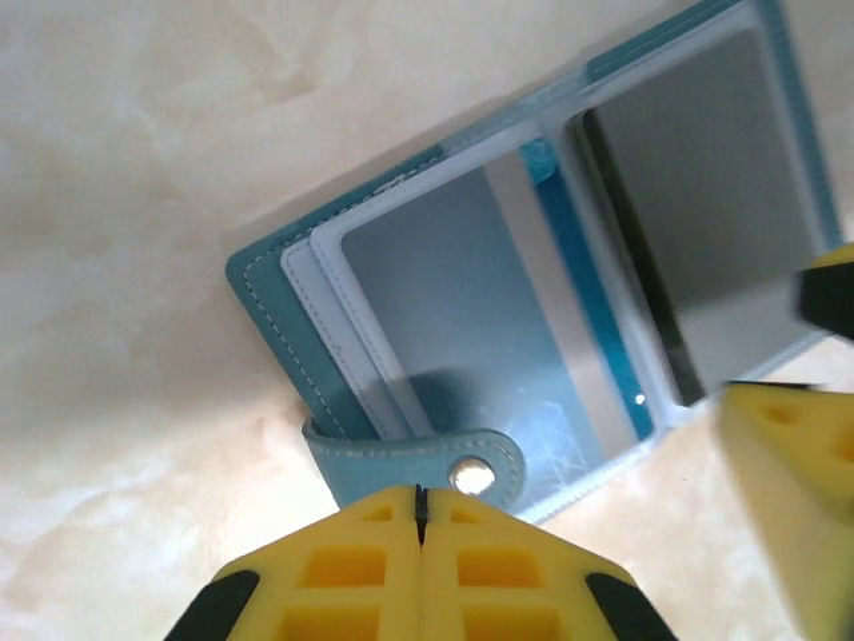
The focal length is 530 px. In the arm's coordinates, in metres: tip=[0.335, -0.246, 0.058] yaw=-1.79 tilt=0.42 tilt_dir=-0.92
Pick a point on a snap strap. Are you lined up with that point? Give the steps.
Snap strap: pixel (402, 461)
Going straight down, the gripper lands at: (392, 464)
Offset right in the image ≈ 0.002 m
Offset up in the image ≈ 0.000 m
Image right, in the arm's axes = (cos(yaw), sin(yaw)) = (cos(-1.79), sin(-1.79)) = (-0.217, -0.976)
Image up, in the arm's axes = (-sin(yaw), cos(yaw)) = (0.976, -0.217)
Move = offset right * image right + offset up * image up = 0.002 * (-0.217, -0.976) + 0.000 * (0.976, -0.217) = (0.000, -0.002) m
Goal = tip + move = (0.335, -0.246) + (0.000, -0.002) = (0.335, -0.248) m
Distance to move = sqrt(0.000^2 + (-0.002)^2) = 0.002 m
Lined up (within 0.02 m)? 0.002 < 0.02, so yes
